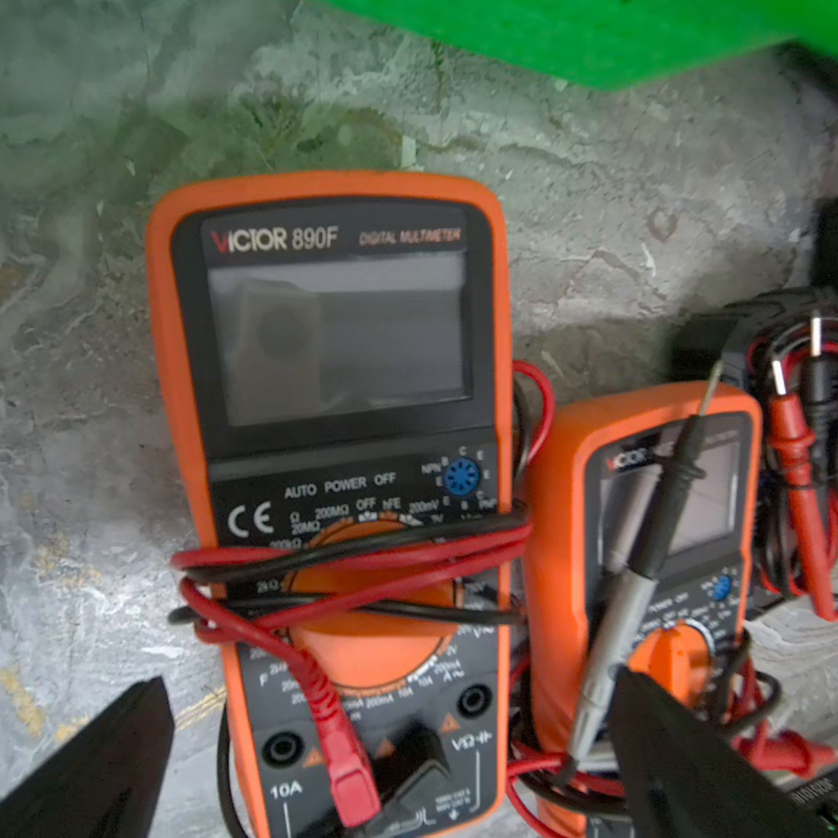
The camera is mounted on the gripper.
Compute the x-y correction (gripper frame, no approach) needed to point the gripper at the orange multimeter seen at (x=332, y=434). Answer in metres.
Left by 0.013 metres, up by 0.039 metres
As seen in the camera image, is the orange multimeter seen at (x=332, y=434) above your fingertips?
Yes
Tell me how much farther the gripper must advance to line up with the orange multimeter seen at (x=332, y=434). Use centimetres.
3.2 centimetres
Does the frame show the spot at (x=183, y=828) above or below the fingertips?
Below
